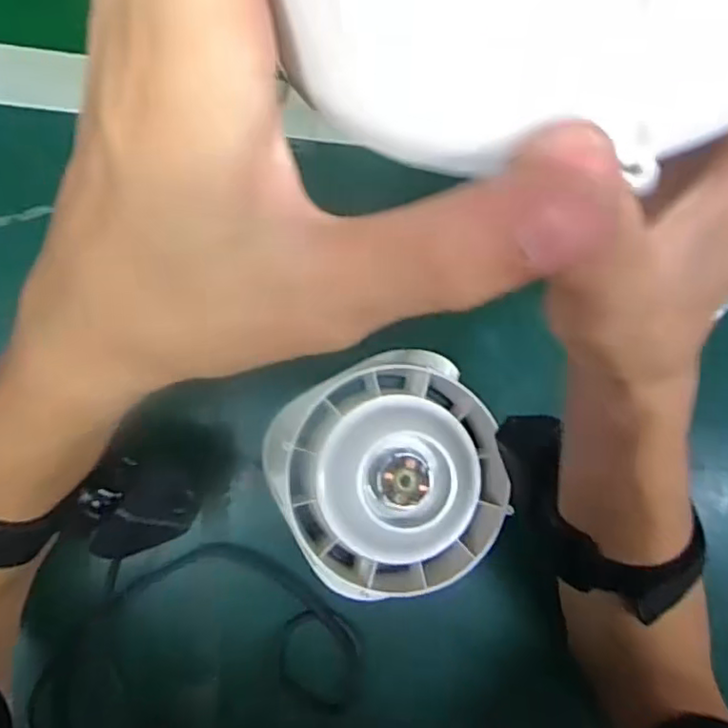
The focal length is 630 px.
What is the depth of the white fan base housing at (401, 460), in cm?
37.2
